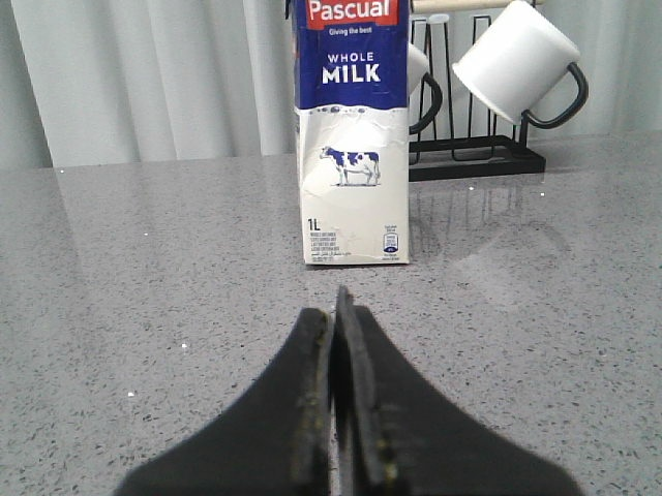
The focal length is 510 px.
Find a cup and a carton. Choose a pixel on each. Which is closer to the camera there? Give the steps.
Cup: pixel (522, 56), depth ≈ 47.9 cm
Carton: pixel (350, 41), depth ≈ 30.8 cm
Comparison: 30.8 < 47.9
Closer to the camera: carton
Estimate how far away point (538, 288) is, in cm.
32.2
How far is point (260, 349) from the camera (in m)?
0.279
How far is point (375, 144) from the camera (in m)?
0.326
